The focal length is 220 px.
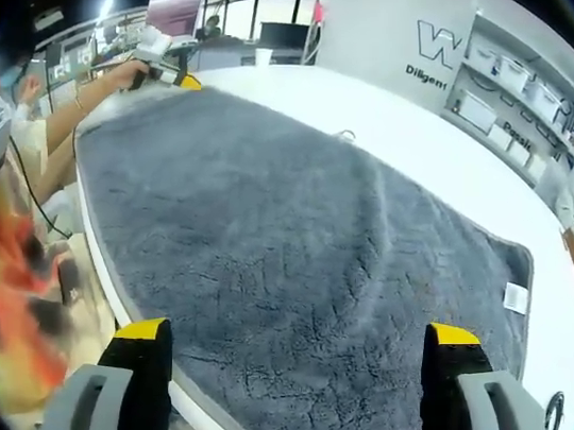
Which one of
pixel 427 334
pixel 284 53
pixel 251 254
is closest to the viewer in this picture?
pixel 427 334

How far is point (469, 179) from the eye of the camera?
1.153 ft

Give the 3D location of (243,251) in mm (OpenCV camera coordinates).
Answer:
(-32, 27, 162)

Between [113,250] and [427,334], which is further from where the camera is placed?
[113,250]

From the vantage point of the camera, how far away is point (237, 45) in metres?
2.005

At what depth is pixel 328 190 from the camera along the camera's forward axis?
229 mm

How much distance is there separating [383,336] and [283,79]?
74.0cm

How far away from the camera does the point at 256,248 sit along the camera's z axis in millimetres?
165

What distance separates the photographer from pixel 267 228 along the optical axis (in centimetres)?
18.1

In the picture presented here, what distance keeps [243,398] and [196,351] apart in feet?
0.127

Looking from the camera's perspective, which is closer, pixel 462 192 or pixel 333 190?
pixel 333 190

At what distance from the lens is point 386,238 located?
0.620 feet

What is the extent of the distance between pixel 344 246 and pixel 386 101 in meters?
0.742

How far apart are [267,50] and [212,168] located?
80.5 cm

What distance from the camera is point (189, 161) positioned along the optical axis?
234 millimetres

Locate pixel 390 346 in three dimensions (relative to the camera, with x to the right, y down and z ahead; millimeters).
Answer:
(69, 88, 120)

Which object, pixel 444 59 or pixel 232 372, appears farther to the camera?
pixel 444 59

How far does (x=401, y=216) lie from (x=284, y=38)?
10.030 feet

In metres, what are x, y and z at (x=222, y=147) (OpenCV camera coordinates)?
(-0.080, -0.086, 0.265)

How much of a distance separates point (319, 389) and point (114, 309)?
146 millimetres

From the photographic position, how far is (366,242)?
18.3 centimetres

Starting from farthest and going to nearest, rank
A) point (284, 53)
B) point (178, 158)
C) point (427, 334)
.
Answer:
point (284, 53)
point (178, 158)
point (427, 334)

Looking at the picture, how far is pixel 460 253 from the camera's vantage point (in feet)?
0.624
